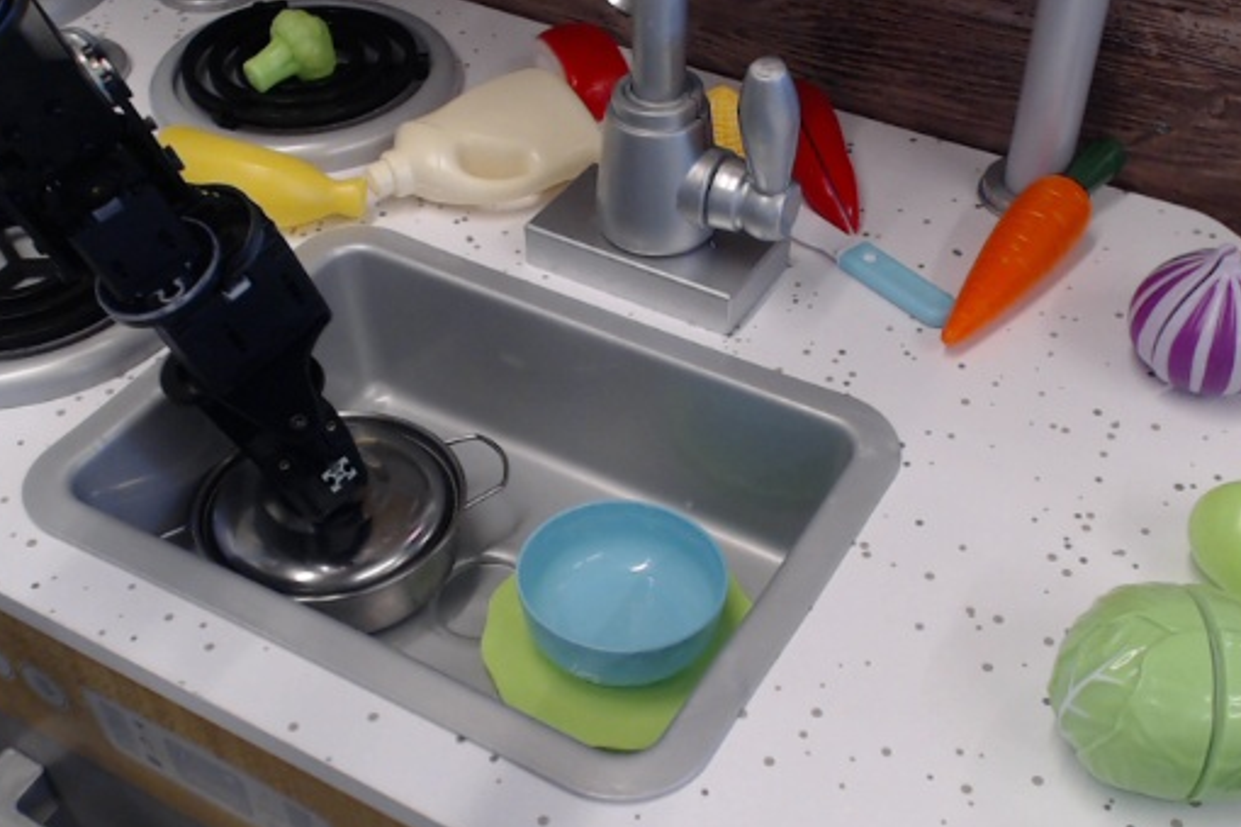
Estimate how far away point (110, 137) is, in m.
0.396
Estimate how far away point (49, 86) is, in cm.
35.9
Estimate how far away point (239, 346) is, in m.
0.463
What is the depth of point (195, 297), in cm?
43.5
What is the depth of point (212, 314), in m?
0.450
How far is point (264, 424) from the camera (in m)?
0.460
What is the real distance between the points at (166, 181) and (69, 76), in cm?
7.0
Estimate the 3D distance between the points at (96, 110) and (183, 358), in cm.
9.8
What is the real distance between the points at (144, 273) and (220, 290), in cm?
2.4
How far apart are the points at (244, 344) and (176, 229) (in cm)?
4.8
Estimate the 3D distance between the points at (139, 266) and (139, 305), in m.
0.013
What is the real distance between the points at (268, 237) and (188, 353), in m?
0.043
